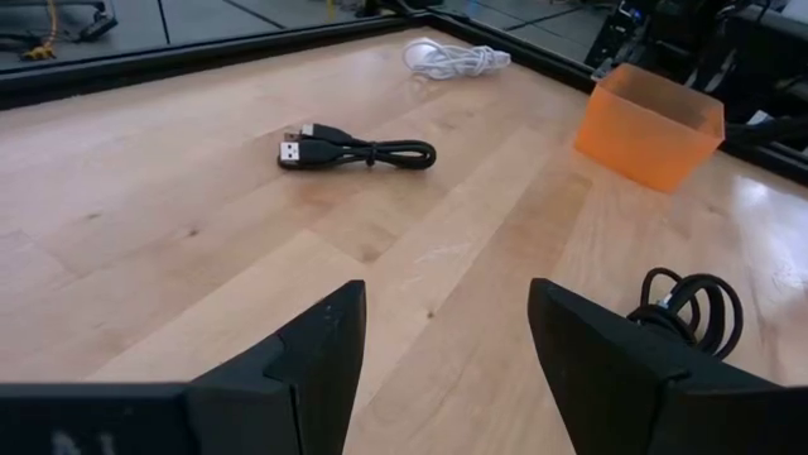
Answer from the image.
* **the orange plastic tray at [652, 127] left/right of gripper:** right
* **sideways and up-down TCP shift to the black frame rail (centimeters; use signs: + is right and down):** -26.1, -5.8
* **Wrist-cam up/down from the gripper's centerline toward the orange plastic tray:** up
